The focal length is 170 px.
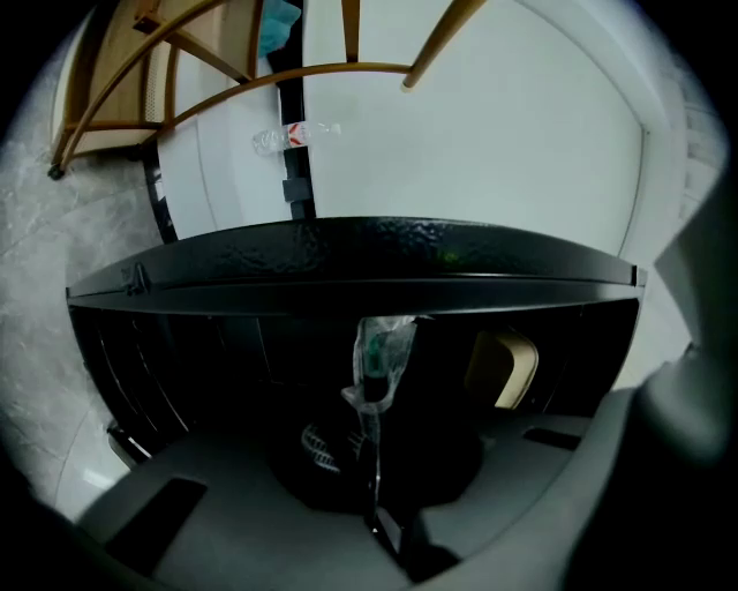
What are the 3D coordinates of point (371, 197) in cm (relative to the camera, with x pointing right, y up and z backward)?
(0.7, 32.4, -53.4)

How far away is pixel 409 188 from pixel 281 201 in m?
0.443

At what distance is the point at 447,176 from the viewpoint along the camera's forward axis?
0.488m

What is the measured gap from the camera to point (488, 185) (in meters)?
0.496

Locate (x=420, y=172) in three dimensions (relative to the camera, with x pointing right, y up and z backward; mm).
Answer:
(164, 398, -485)

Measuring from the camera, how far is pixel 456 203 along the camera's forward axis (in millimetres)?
542

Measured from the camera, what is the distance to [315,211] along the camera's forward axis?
1.849 feet

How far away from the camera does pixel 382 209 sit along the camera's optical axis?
0.558 meters

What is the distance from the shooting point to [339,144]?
432 mm

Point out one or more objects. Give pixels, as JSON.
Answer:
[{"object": "shelf", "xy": [369, 256]}]

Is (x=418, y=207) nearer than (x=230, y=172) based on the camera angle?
No

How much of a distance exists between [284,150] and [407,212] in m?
0.503

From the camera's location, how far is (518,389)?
21.0 centimetres

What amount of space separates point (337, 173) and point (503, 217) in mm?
644

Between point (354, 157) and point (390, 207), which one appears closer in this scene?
point (354, 157)

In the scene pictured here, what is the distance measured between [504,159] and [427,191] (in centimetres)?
33.1

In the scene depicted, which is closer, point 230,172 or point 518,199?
point 230,172

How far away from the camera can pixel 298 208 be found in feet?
1.981
